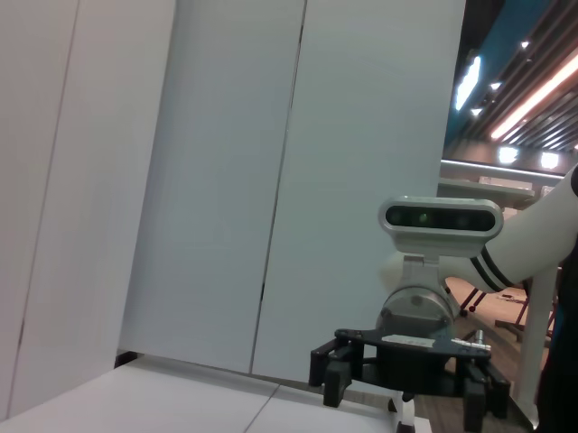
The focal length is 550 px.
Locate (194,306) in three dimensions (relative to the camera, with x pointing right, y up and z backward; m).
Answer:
(-0.219, -0.217, -1.366)

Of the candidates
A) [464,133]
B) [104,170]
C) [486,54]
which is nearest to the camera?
[104,170]

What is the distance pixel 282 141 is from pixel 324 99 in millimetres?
139

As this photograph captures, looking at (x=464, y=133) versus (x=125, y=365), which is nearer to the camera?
(x=125, y=365)

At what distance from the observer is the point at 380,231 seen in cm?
127.8

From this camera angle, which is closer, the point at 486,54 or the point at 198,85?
the point at 198,85

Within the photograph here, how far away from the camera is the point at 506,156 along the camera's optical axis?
7413mm

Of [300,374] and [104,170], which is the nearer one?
[104,170]

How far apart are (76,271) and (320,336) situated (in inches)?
22.09

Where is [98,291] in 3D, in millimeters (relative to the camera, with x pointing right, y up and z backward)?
(-411, -163, -1235)

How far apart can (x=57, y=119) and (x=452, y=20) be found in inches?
34.13

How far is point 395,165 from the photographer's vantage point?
127.2 centimetres

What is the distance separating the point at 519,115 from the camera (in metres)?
6.710

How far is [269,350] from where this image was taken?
4.352ft

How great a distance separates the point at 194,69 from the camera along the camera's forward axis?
1.356 m

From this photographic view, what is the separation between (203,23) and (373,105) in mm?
465

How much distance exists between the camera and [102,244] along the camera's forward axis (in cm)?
121.1

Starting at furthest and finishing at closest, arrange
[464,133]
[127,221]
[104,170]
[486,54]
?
[464,133]
[486,54]
[127,221]
[104,170]

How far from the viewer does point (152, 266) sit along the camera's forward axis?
1.389m

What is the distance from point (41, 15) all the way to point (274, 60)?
0.556 m

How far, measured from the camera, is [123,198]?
1260mm

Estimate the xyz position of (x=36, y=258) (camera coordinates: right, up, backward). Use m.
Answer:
(-0.447, -0.072, -1.009)

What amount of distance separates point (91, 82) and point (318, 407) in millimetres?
859
